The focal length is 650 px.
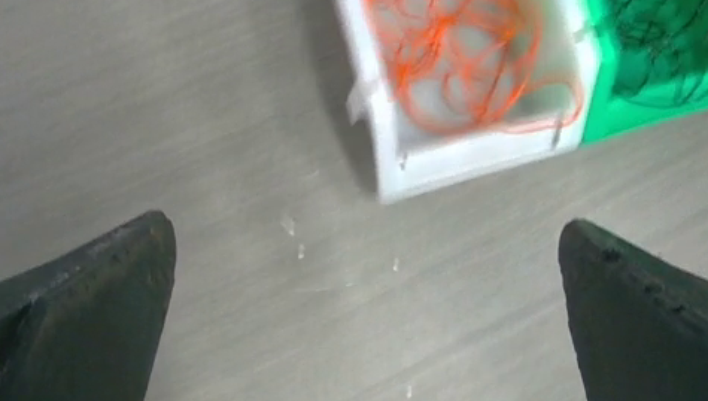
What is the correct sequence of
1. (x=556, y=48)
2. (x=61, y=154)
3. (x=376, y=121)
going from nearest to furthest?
(x=376, y=121) → (x=556, y=48) → (x=61, y=154)

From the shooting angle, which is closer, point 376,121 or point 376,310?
point 376,121

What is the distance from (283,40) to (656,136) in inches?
9.40

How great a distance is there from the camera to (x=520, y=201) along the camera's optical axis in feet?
1.265

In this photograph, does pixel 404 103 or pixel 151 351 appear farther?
pixel 404 103

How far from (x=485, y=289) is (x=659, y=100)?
0.147m

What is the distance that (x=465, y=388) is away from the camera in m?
0.380

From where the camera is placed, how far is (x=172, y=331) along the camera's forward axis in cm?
36.1

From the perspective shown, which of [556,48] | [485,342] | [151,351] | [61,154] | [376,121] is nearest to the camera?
[151,351]

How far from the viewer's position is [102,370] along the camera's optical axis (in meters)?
0.112

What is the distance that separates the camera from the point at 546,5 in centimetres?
32.6

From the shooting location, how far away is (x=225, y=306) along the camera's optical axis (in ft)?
1.196

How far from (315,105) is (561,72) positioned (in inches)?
5.44

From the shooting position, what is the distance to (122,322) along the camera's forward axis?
4.77 inches

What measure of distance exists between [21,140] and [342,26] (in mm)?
189

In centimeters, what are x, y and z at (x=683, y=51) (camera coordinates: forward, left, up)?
(39.3, -20.8, 9.4)

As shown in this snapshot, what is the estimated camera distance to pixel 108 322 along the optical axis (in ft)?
0.375

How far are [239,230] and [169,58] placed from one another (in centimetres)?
10.5

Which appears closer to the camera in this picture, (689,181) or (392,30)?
(392,30)

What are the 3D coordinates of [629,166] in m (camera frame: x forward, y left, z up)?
(0.394, -0.172, 0.021)

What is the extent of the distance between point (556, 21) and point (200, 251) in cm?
22.8

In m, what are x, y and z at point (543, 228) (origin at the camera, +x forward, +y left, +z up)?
(0.387, -0.114, -0.017)

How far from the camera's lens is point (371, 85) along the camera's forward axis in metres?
0.298
